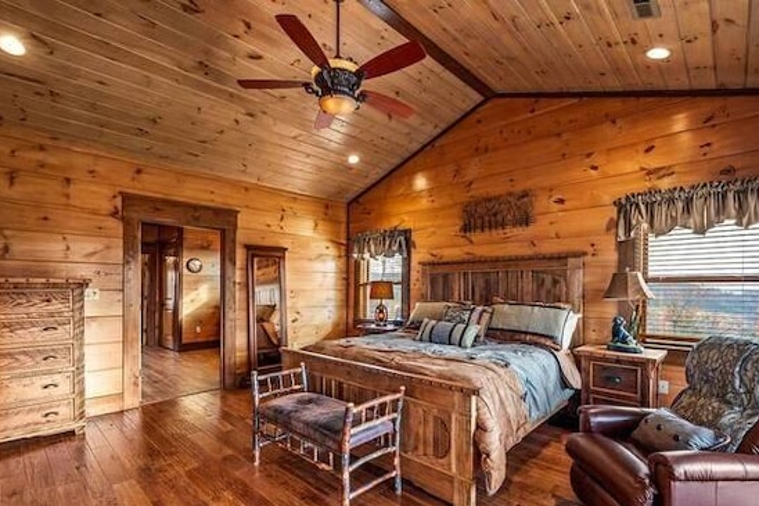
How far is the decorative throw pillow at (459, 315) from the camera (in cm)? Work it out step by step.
Edge pixels: (444, 313), (471, 313)
Physical span ≈ 28.0 cm
Apparent span = 471 - 444 = 27 px
Focal length ≈ 400 px
Depth = focal length × physical span / apparent span = 400 × 28.0 / 27 = 414.8 cm
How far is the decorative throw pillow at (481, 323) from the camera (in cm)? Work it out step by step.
Edge pixels: (487, 306), (475, 343)
Physical span ≈ 39.1 cm
Apparent span = √((487 - 475)² + (343 - 306)²) = 39 px
Depth = focal length × physical span / apparent span = 400 × 39.1 / 39 = 401.0 cm
